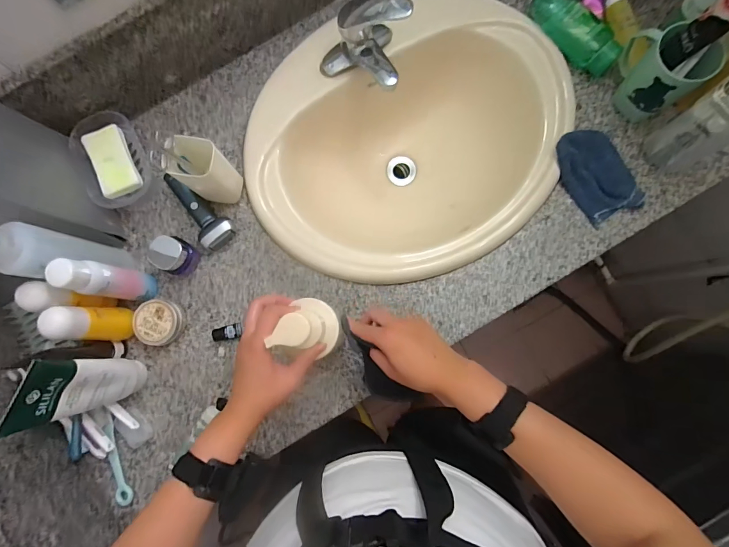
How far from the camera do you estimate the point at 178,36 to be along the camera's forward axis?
570mm

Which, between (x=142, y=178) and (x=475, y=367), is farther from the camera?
(x=142, y=178)

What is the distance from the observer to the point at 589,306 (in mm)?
1321

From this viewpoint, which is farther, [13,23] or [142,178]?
[142,178]

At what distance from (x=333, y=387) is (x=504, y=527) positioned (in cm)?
28.6

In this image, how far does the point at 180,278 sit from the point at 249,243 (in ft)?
0.40

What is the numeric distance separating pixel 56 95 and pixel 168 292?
0.31 meters

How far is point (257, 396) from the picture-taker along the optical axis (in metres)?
0.41

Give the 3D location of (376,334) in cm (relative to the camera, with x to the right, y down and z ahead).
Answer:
(1.3, 7.4, 45.9)

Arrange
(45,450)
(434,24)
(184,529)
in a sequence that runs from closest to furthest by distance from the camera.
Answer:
(184,529) → (45,450) → (434,24)

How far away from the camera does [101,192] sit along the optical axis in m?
0.59

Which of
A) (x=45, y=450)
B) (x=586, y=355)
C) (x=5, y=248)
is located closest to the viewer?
(x=5, y=248)

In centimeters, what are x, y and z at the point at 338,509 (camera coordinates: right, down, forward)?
(-2.5, 22.6, 36.1)

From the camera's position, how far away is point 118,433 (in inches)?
22.58

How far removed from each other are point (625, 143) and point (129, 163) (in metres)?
0.77

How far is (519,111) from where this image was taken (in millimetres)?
641

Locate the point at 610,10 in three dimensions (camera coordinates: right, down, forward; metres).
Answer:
(0.380, -0.406, 0.614)

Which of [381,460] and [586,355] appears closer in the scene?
[381,460]

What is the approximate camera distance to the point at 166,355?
59.4cm

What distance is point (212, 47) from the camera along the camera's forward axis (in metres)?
0.61

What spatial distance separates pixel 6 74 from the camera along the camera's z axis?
49.8cm

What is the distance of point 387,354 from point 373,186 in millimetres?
428

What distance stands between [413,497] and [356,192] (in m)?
0.57
